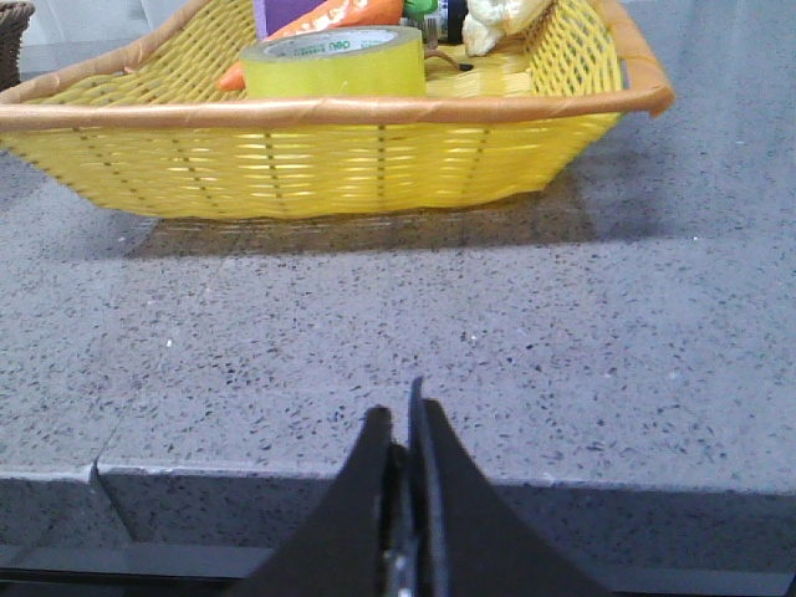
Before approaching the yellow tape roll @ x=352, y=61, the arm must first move 1 inch to the left and 3 inches up.
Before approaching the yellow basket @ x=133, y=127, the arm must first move 4 inches to the left and 2 inches up.
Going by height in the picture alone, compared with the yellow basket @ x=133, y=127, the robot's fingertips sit lower.
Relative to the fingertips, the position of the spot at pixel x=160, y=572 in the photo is lower.
